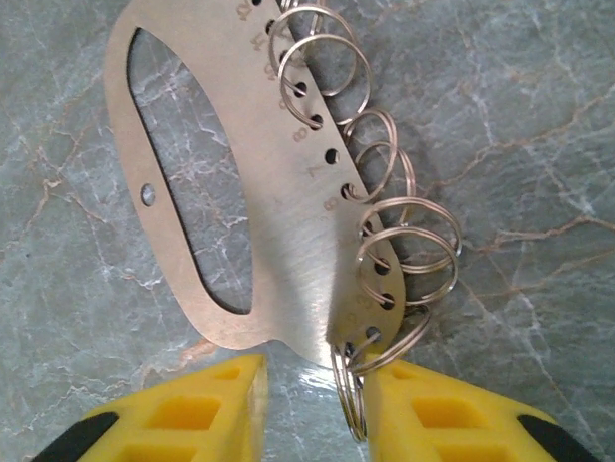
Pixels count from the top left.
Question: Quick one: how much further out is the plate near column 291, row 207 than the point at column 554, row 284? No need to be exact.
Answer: 3 cm

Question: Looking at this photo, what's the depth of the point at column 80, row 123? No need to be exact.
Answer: 16 cm

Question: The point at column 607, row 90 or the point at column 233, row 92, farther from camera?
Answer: The point at column 233, row 92

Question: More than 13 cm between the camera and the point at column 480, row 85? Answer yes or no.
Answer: No

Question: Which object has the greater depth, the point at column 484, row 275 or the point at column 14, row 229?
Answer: The point at column 14, row 229

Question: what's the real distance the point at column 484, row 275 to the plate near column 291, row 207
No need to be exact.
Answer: 5 cm

